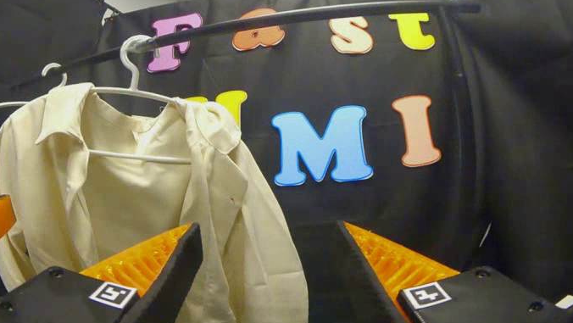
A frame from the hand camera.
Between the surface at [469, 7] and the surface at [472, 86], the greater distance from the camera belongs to the surface at [472, 86].
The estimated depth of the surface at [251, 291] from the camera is 36.5 cm.
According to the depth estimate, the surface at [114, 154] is 29.2 cm from the camera.
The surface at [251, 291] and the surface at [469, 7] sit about 50.7 cm from each other.
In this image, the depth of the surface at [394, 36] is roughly 93.0 cm.
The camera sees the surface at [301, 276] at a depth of 42.1 cm.
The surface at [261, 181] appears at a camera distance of 40.5 cm.
